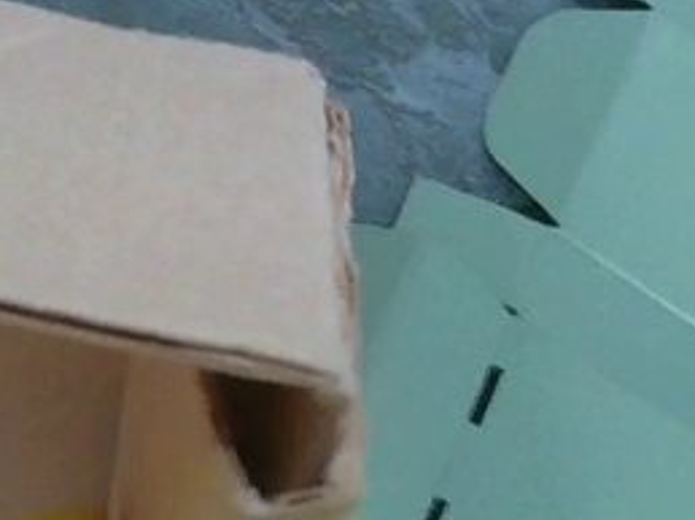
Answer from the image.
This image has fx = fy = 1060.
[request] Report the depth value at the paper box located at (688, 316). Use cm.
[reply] I'd estimate 37.9 cm.
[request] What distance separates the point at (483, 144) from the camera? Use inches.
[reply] Looks like 15.0 in.
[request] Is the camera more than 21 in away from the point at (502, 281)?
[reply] Nope.
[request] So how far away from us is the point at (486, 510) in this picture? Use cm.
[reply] The point at (486, 510) sits about 32.4 cm away.
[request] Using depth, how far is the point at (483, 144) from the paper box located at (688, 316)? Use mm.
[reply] Roughly 87 mm.
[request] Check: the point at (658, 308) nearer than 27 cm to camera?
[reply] Nope.
